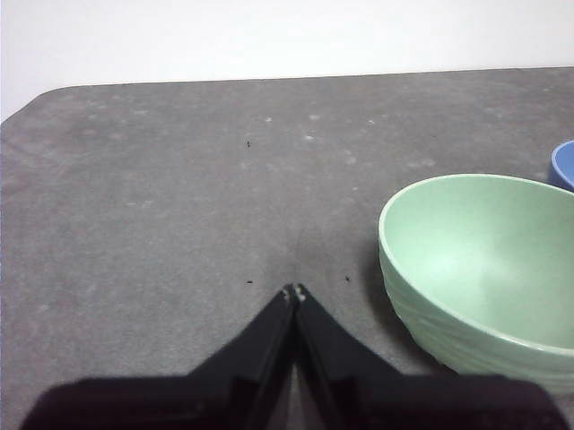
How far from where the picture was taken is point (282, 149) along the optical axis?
0.500 meters

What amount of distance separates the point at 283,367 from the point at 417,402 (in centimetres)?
5.9

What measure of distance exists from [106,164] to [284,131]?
8.85 inches

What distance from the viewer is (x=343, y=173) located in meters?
0.448

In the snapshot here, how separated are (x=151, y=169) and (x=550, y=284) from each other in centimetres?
39.0

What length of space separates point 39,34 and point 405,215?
0.707m

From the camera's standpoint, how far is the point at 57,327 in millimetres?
274

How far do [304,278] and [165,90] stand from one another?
0.529 meters

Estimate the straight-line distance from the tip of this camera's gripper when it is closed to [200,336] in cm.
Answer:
15.6

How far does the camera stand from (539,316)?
0.860ft

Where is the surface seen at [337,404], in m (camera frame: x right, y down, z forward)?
(0.007, 0.032, 0.069)

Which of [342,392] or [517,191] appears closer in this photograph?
[342,392]

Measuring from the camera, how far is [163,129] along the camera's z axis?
55.5cm

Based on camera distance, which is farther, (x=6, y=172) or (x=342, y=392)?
(x=6, y=172)

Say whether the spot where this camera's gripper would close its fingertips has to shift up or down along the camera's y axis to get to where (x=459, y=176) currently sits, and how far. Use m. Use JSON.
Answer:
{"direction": "up", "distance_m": 0.054}

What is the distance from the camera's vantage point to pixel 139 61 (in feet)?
2.352

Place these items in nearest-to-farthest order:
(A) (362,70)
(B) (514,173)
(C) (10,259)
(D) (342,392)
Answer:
(D) (342,392) < (C) (10,259) < (B) (514,173) < (A) (362,70)

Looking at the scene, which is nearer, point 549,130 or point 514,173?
point 514,173

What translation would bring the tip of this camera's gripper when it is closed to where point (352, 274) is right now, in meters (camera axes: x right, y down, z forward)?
(0.046, 0.019, 0.181)

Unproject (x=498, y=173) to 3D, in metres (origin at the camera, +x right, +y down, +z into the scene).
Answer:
(0.221, -0.046, 0.443)

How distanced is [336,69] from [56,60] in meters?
0.491

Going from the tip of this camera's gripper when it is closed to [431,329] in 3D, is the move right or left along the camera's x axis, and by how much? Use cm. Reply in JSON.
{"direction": "right", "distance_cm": 6.8}

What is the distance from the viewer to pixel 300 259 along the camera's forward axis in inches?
12.93

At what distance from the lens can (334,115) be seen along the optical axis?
0.596m

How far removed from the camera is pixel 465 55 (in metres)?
0.773

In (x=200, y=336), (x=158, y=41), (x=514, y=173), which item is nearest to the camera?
(x=200, y=336)

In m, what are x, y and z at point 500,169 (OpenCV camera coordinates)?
(0.227, -0.050, 0.449)
